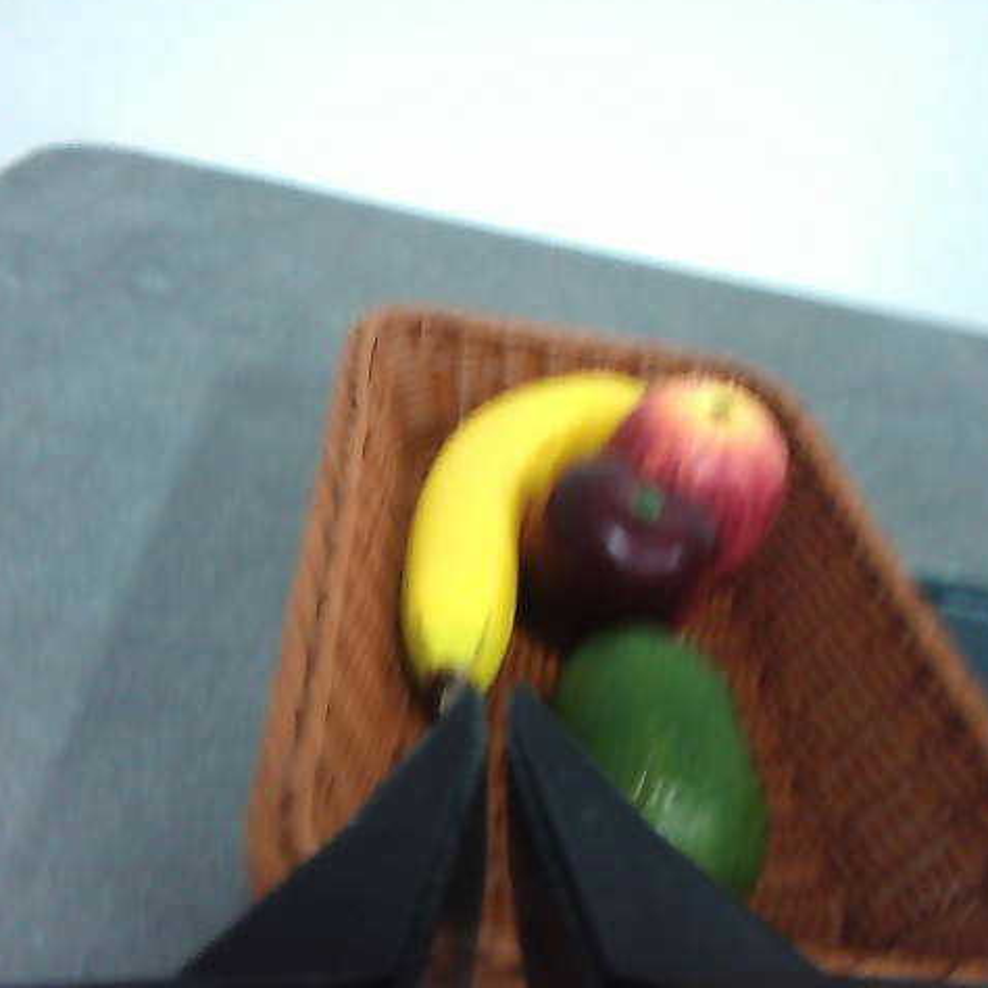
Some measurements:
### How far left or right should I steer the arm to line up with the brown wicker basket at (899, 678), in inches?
4.7 in to the right.

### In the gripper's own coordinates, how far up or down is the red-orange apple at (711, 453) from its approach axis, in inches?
It's 1.3 in down in the gripper's frame.

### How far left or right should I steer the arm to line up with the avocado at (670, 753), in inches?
1.6 in to the right.

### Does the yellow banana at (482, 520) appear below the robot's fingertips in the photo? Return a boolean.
False.

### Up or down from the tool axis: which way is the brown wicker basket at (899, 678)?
It's down.

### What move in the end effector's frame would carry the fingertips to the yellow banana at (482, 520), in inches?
The gripper should go 0.2 in to the left, 1.8 in down and 7.0 in forward.

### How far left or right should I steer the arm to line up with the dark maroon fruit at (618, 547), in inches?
1.4 in to the right.

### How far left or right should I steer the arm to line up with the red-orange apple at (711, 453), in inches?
2.9 in to the right.

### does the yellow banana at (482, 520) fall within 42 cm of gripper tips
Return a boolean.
True

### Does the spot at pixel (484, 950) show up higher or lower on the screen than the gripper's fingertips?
The spot at pixel (484, 950) is lower in the photo.

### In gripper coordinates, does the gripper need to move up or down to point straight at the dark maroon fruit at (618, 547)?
Shift down.

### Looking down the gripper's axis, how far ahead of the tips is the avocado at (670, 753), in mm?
Around 89 mm to go.

